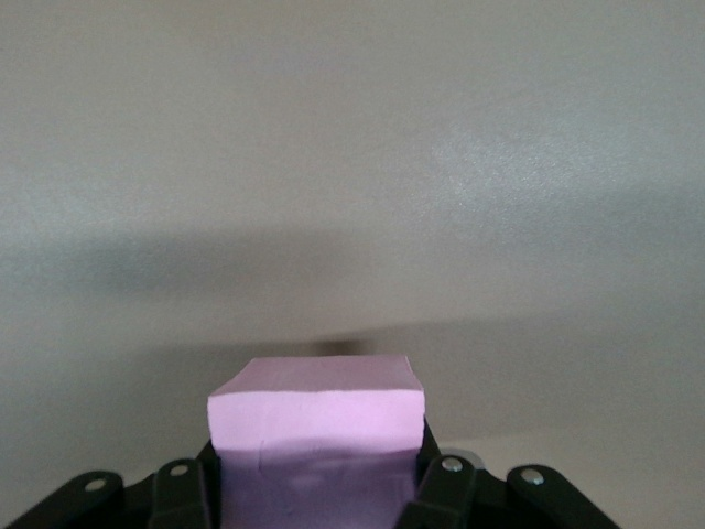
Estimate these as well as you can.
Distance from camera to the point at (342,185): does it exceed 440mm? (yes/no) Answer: No
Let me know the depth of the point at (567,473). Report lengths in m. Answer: About 0.227m from the camera.
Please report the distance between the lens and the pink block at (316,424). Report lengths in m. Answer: About 0.118m from the camera.
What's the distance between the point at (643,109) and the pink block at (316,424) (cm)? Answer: They're about 21.5cm apart.
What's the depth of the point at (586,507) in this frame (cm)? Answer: Roughly 9.4cm from the viewpoint.
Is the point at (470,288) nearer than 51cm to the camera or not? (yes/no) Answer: Yes
